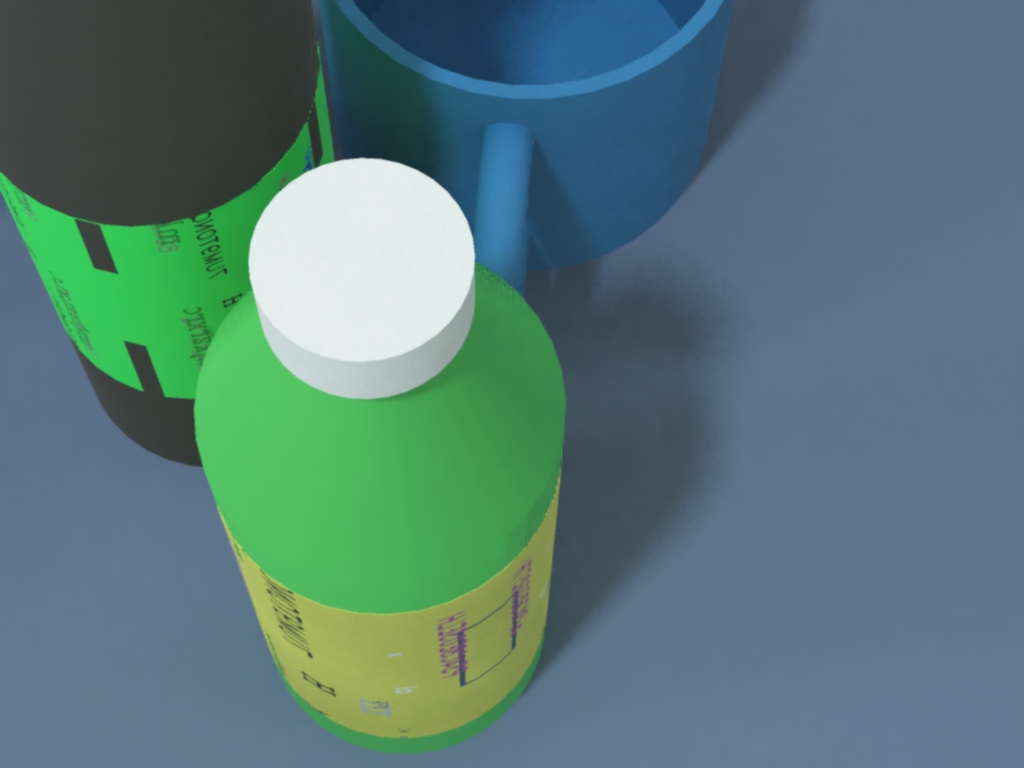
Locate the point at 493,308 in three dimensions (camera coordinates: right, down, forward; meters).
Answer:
(-0.003, -0.011, 0.304)

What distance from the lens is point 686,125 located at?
1.428ft

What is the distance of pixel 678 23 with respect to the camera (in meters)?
0.482

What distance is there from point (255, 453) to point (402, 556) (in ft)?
0.088

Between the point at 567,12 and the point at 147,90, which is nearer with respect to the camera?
the point at 147,90

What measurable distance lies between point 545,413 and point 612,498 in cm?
13.1

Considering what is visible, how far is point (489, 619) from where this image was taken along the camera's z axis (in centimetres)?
34.9

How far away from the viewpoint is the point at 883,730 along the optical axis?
0.424 metres

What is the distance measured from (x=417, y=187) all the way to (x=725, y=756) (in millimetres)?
186

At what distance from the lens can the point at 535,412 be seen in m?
0.311

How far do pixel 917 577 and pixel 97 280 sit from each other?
18.6 centimetres

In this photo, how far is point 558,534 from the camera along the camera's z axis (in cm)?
43.9

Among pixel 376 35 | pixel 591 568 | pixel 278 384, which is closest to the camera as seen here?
pixel 278 384

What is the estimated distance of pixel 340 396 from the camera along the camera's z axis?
0.937 ft

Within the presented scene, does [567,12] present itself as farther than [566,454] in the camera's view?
Yes

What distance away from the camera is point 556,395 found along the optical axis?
1.047 ft

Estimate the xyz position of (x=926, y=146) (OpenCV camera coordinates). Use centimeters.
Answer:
(9.6, -5.5, 47.7)

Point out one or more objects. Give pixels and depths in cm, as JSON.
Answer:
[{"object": "mug", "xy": [559, 134], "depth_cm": 40.7}]
